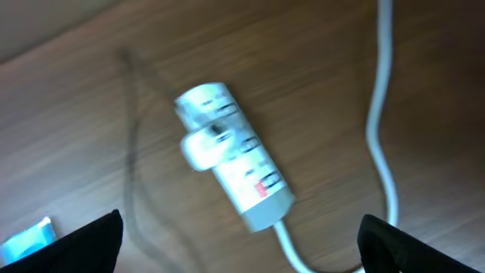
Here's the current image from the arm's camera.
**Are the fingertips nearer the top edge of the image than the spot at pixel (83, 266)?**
Yes

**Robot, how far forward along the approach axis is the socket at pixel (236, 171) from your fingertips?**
About 19.4 cm

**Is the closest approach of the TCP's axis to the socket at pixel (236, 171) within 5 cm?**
No

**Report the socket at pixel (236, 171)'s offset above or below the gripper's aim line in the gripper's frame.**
10.1 cm down

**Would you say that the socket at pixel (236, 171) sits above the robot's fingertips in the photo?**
Yes

